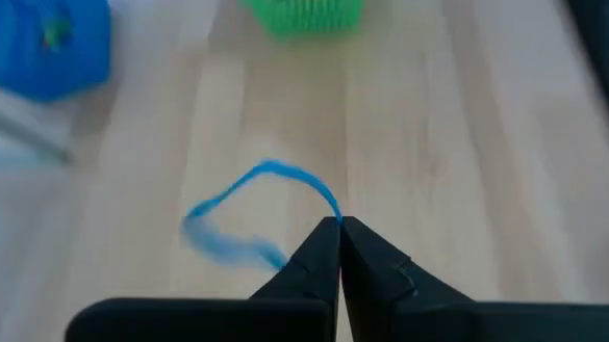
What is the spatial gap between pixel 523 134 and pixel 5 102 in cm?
52.5

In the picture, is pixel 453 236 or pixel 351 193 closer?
pixel 453 236

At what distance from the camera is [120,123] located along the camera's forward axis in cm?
33.5

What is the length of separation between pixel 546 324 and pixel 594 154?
0.27 m

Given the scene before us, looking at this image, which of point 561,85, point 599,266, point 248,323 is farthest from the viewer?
point 561,85

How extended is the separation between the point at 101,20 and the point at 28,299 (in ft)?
0.99

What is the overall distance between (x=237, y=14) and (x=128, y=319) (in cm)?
38.2

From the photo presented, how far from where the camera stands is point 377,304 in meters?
0.07

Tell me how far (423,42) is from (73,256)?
0.35 metres

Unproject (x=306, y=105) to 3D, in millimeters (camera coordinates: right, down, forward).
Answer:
(2, -58, 297)

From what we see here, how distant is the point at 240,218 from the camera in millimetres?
265

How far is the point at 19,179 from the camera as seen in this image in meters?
0.33

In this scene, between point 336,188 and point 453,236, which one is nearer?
point 453,236

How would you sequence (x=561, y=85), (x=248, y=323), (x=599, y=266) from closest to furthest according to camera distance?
(x=248, y=323), (x=599, y=266), (x=561, y=85)

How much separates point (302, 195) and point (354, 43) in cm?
15.7

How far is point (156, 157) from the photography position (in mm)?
307

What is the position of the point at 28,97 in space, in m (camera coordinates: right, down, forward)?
(-0.288, -0.077, 0.350)

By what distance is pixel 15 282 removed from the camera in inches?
11.14

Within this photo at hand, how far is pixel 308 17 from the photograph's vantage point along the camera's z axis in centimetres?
30.3

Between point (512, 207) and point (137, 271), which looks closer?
point (512, 207)

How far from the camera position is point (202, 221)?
271 mm

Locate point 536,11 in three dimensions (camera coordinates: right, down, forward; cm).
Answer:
(20.2, -13.9, 29.0)

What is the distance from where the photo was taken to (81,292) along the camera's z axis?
0.27 m
